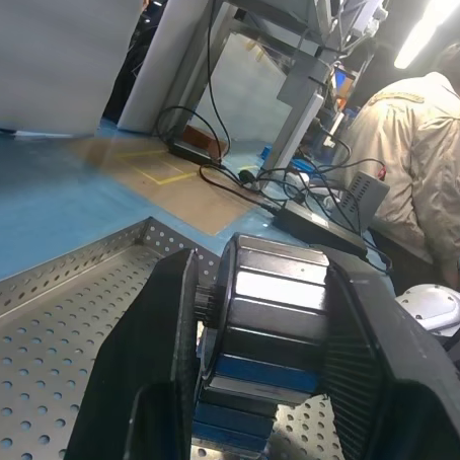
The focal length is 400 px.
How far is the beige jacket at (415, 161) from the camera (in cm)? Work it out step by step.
Real size ≈ 69.7 cm
Edges: (396, 82), (441, 263)
Size in the image = √((441 - 396)² + (263 - 82)²) = 187 px
Distance from the camera = focal length × real size / size in the image = 400 × 69.7 / 187 = 149.1 cm
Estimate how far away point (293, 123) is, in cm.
97.4
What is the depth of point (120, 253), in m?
0.475
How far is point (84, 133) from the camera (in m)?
0.818
